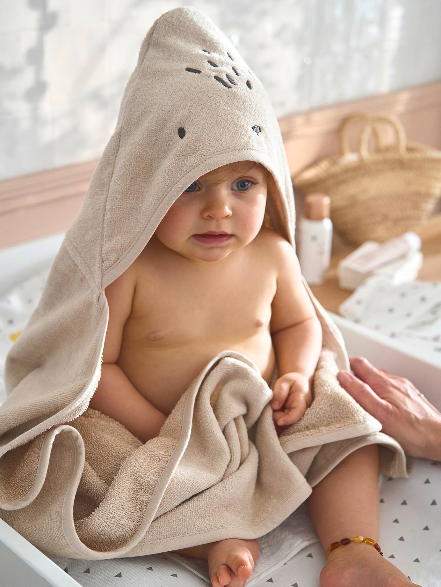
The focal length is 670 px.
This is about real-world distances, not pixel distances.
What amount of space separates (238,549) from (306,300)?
402 mm

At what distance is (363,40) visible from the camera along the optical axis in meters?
1.89

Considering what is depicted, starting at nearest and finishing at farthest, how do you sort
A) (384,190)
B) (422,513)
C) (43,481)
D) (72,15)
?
(43,481)
(422,513)
(72,15)
(384,190)

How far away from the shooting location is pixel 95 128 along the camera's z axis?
1415 mm

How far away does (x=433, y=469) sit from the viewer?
94 centimetres

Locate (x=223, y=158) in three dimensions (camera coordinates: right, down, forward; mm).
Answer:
(4, -155, 773)

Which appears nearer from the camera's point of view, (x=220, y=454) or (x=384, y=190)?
(x=220, y=454)

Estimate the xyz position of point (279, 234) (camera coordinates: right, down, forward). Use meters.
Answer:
(0.09, -0.09, 1.04)

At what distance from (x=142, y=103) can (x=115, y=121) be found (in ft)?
2.11

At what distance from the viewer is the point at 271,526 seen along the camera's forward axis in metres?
0.81

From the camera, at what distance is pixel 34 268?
1.36 meters

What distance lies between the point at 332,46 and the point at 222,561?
147 centimetres

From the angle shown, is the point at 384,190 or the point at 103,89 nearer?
the point at 103,89

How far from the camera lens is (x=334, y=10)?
1.78m

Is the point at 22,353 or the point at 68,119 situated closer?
the point at 22,353

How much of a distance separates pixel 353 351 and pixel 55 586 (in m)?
0.67

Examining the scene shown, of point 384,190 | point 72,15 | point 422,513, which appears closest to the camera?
point 422,513

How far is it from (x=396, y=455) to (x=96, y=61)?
0.96 metres

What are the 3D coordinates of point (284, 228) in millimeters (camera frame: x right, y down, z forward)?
(96, -99, 1020)

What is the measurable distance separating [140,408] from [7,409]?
165 millimetres

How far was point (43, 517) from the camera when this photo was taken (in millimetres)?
734

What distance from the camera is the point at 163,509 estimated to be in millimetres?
760

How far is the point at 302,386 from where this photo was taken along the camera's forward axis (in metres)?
0.91
